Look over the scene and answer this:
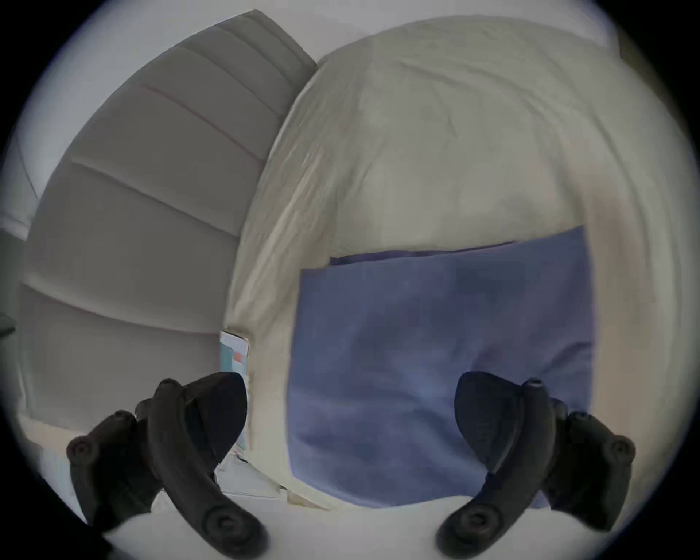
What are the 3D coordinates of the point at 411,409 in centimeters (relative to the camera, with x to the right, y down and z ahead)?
(4.8, 10.1, 13.9)

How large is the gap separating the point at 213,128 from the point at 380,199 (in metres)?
0.33

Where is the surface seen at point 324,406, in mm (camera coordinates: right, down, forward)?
(-24, 117, 171)

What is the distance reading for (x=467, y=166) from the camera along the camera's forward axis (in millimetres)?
163

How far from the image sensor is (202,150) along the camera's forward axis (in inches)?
9.19

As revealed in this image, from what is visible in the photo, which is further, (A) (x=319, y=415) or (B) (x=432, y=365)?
(A) (x=319, y=415)

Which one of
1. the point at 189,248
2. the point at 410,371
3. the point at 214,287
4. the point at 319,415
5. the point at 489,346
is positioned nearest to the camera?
the point at 489,346

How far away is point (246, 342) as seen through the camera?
0.23 m

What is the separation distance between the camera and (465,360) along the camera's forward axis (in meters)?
0.13

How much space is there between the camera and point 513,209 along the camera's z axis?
0.445 ft

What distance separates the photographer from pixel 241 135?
0.29 meters

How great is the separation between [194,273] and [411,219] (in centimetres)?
29.2

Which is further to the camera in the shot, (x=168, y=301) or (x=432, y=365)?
(x=168, y=301)

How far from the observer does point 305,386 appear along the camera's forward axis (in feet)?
0.60

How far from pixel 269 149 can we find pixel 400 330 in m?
0.43

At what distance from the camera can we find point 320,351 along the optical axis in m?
0.19

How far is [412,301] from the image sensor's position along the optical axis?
158 mm

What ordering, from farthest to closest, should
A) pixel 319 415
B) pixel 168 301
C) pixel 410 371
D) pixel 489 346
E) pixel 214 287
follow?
1. pixel 214 287
2. pixel 168 301
3. pixel 319 415
4. pixel 410 371
5. pixel 489 346

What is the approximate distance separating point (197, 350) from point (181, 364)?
0.03 metres

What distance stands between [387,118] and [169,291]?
1.244 feet

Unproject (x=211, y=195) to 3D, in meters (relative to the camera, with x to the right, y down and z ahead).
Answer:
(-0.220, -0.135, 0.263)

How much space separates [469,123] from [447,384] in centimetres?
27.0

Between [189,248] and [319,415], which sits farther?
[189,248]
